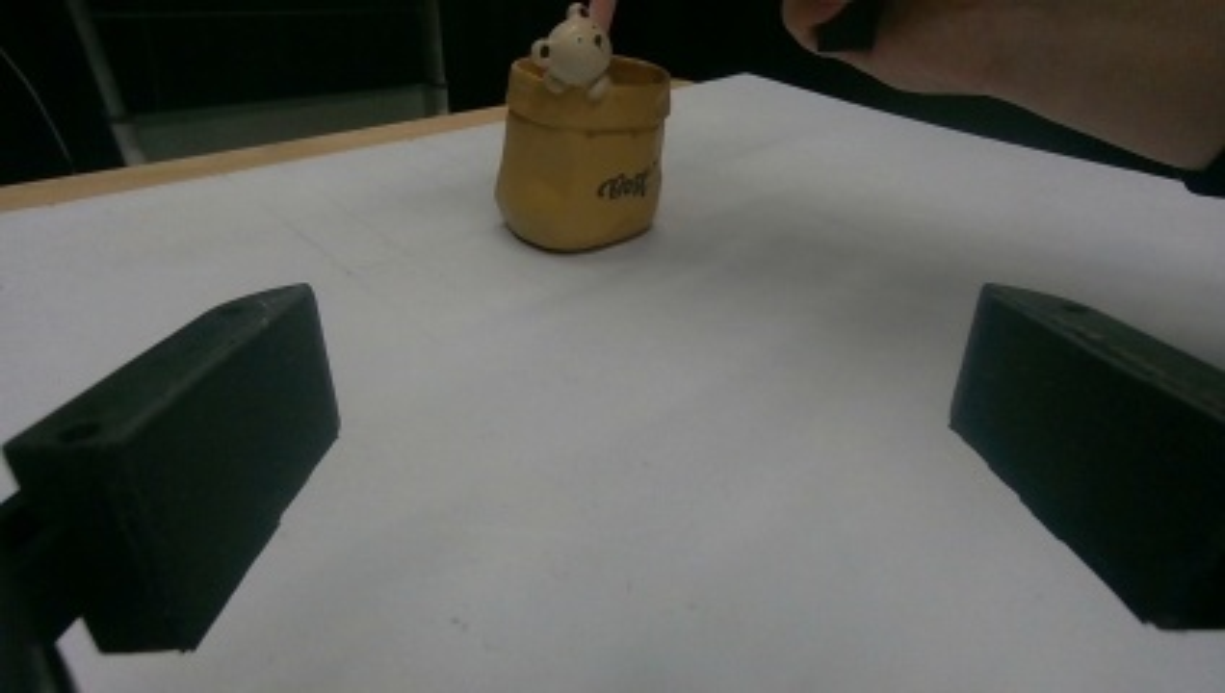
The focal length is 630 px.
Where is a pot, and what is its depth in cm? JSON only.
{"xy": [582, 154], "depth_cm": 27.9}
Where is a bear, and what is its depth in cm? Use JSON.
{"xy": [573, 50], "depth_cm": 24.9}
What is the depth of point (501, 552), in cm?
16.5
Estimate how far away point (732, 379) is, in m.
0.235
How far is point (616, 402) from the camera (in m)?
0.218
